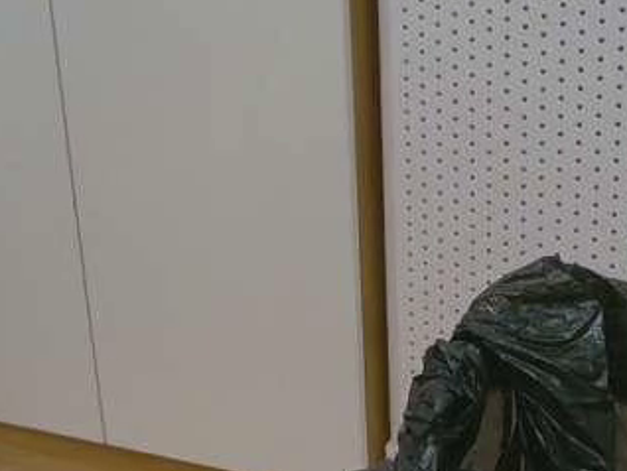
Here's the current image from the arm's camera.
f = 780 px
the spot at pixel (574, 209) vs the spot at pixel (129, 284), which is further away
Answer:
The spot at pixel (129, 284)
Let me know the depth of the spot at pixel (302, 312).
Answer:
Roughly 84.7 centimeters
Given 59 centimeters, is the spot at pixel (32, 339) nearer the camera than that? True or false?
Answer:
False
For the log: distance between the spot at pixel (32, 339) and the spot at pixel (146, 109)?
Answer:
Roughly 37.5 centimeters
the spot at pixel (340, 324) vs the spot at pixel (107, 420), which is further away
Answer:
The spot at pixel (107, 420)
